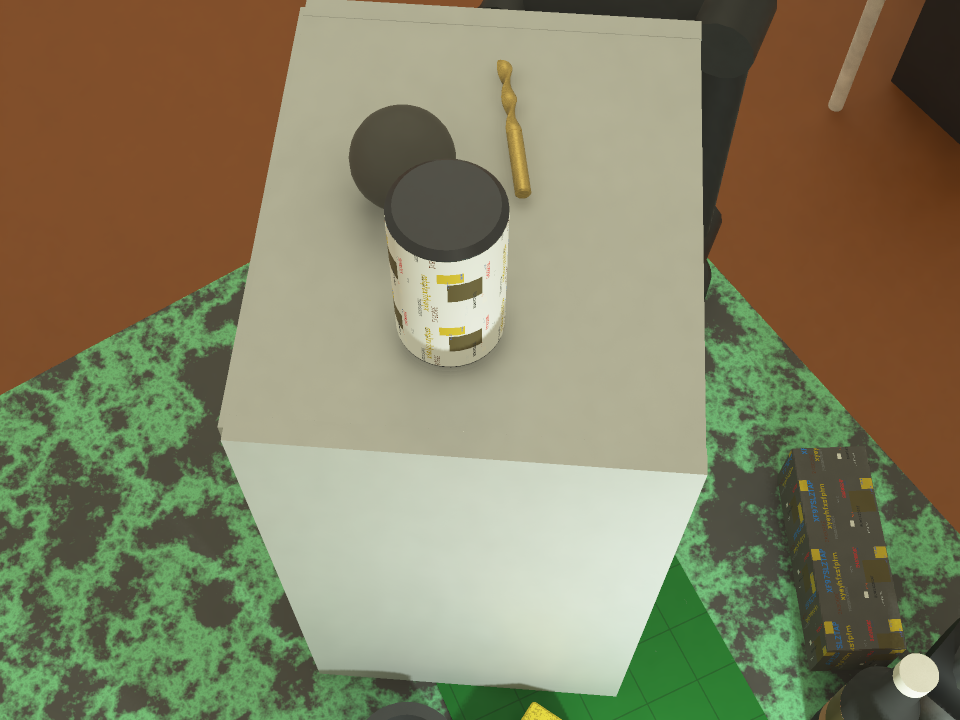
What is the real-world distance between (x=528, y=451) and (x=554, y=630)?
0.326 meters

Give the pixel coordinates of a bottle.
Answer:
[884,692]

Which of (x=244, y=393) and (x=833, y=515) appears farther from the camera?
(x=833, y=515)

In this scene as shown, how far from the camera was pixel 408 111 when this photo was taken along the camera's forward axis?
750 millimetres

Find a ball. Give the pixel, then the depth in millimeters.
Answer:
(395, 147), 737 millimeters

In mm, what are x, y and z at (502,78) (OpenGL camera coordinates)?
(15, 191, -839)

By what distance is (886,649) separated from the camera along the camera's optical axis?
1.114 metres

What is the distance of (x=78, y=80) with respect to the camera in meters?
2.390

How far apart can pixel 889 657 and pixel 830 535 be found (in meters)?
0.121

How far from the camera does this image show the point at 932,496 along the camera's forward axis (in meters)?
1.979

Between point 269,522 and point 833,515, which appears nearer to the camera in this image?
point 269,522

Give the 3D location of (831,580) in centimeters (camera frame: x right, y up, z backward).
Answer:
(32.5, -20.4, -114.4)

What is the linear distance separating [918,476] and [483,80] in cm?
140.2

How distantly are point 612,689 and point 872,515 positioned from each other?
0.297 meters

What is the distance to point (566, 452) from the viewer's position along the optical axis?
2.332 ft

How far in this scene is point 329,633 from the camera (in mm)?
1048

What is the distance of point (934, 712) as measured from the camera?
106.6 cm

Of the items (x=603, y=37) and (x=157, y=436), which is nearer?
(x=603, y=37)

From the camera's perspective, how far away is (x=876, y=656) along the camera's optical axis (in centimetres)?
113.4
